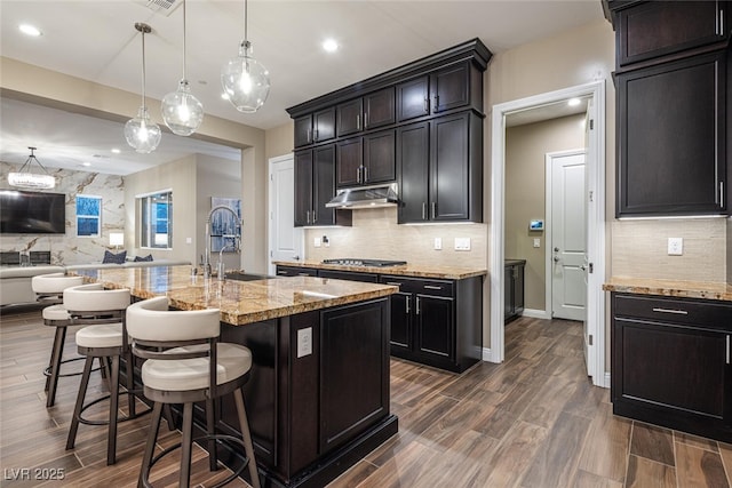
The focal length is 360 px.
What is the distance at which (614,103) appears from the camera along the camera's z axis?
9.32ft

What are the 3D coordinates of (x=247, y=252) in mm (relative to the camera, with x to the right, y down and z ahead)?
(-1983, 134, 6059)

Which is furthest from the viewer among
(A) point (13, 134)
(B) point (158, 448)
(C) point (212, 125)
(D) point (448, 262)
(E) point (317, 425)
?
(A) point (13, 134)

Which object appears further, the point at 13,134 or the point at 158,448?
the point at 13,134

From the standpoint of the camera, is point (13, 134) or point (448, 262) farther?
point (13, 134)

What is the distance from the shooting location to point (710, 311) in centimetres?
212

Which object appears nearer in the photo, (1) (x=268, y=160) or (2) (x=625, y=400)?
(2) (x=625, y=400)

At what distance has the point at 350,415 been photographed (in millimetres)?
1986

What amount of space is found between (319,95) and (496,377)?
385 cm

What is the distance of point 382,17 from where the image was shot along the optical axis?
3000 millimetres

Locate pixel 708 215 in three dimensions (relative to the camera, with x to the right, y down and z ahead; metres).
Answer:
(2.19, -0.18, 2.32)

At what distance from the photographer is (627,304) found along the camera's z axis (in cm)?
237

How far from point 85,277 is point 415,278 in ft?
9.02

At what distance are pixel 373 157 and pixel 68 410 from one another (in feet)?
11.4

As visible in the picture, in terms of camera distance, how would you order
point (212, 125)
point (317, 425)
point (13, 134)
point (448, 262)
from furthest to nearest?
1. point (13, 134)
2. point (212, 125)
3. point (448, 262)
4. point (317, 425)

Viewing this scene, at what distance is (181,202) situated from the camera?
8289 millimetres

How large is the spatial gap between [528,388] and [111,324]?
307 cm

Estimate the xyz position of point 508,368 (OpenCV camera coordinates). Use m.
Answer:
(1.33, 1.16, 3.37)

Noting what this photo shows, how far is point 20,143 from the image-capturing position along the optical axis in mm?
6852

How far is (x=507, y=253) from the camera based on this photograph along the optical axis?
5.78 metres

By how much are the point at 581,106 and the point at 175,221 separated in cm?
829

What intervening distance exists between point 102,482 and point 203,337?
1129mm

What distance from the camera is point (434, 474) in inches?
73.0
